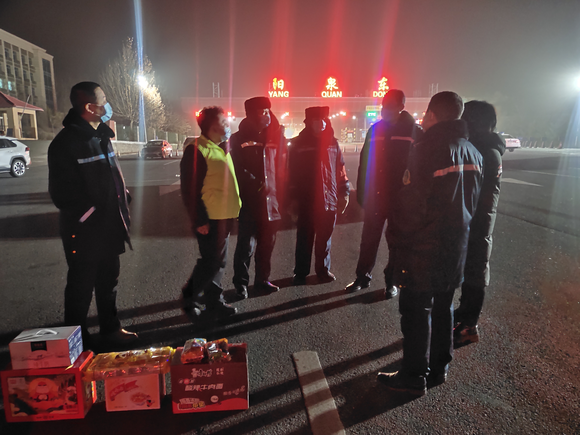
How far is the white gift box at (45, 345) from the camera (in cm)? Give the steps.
Opposite edges: (9, 349), (82, 344)
Physical size ≈ 38.8 cm
Size in pixels = √((82 - 9)² + (349 - 344)²) = 73 px
Focal length ≈ 490 px
Distance from the camera = focal length · physical size / size in pixels = 490 · 38.8 / 73 = 260.4 cm
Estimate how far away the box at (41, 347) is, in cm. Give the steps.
Opposite edges: (9, 350), (82, 345)
Physical size ≈ 38.8 cm
Size in pixels = √((82 - 9)² + (350 - 345)²) = 73 px
Distance from the camera = focal length · physical size / size in pixels = 490 · 38.8 / 73 = 260.4 cm
